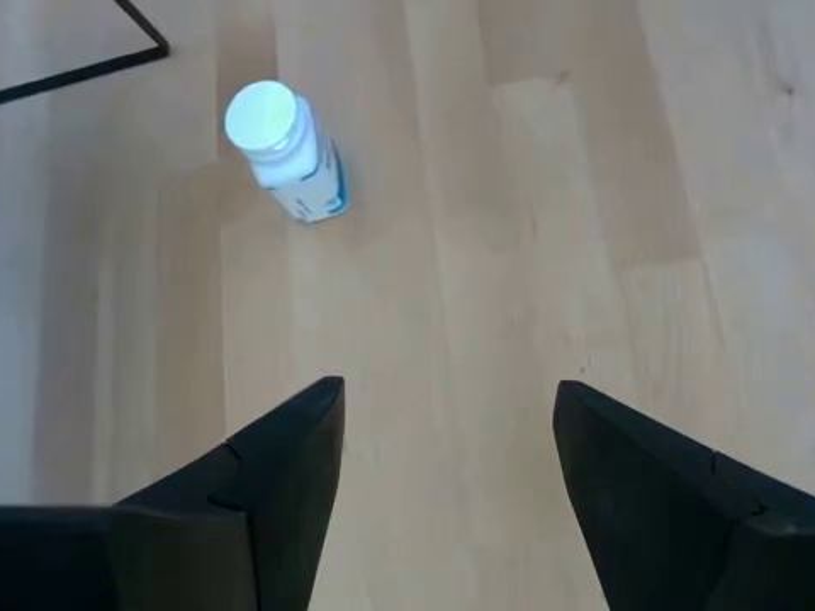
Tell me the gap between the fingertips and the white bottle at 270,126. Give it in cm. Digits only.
20.9
